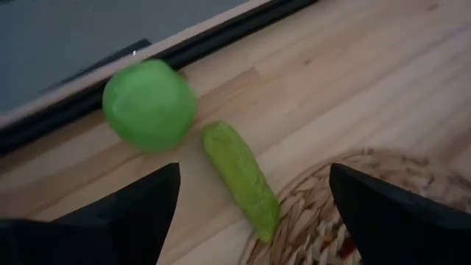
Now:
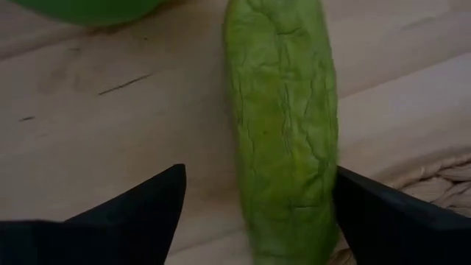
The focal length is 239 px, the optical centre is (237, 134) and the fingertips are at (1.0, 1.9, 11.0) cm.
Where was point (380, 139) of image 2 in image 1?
[283, 168]
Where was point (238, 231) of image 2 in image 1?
[239, 220]
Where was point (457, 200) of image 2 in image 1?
[316, 190]
